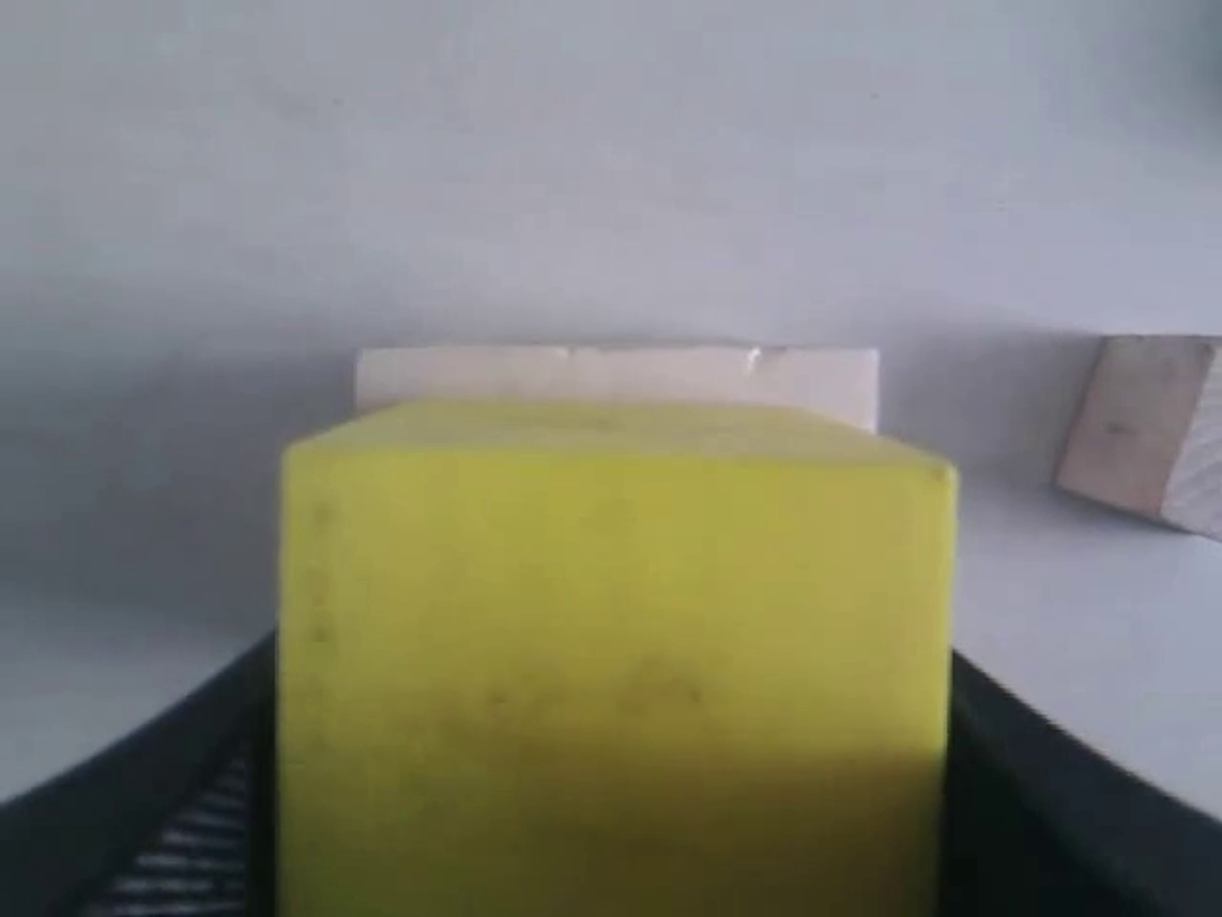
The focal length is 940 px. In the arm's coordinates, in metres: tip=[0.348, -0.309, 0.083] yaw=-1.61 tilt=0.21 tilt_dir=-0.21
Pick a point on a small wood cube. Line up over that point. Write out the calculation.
Small wood cube: at (1142, 453)
Spot straight below the gripper: (619, 667)
Offset right in the image ≈ 0.112 m
Offset up in the image ≈ 0.012 m
Image right, in the arm's axes = (cos(yaw), sin(yaw)) = (cos(-1.61), sin(-1.61)) = (-0.039, -0.999)
Image up, in the arm's axes = (-sin(yaw), cos(yaw)) = (0.999, -0.039)
Move = offset right × image right + offset up × image up = 0.112 × (-0.039, -0.999) + 0.012 × (0.999, -0.039) = (0.008, -0.112) m
Goal = tip + move = (0.348, -0.309) + (0.008, -0.112) = (0.356, -0.421) m
Length of the move = √(0.008² + (-0.112)²) = 0.112 m
Lined up before moving (within 0.02 m)? 0.112 ≥ 0.02, so no
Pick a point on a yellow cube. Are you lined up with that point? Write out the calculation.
Yellow cube: at (617, 658)
Spot straight below the gripper: (619, 667)
Offset right in the image ≈ -0.002 m
Offset up in the image ≈ 0.016 m
Image right, in the arm's axes = (cos(yaw), sin(yaw)) = (cos(-1.61), sin(-1.61)) = (-0.039, -0.999)
Image up, in the arm's axes = (-sin(yaw), cos(yaw)) = (0.999, -0.039)
Move = offset right × image right + offset up × image up = -0.002 × (-0.039, -0.999) + 0.016 × (0.999, -0.039) = (0.016, 0.001) m
Goal = tip + move = (0.348, -0.309) + (0.016, 0.001) = (0.364, -0.308) m
Length of the move = √(0.016² + 0.001²) = 0.016 m
Lined up (within 0.02 m)? 0.016 < 0.02, so yes
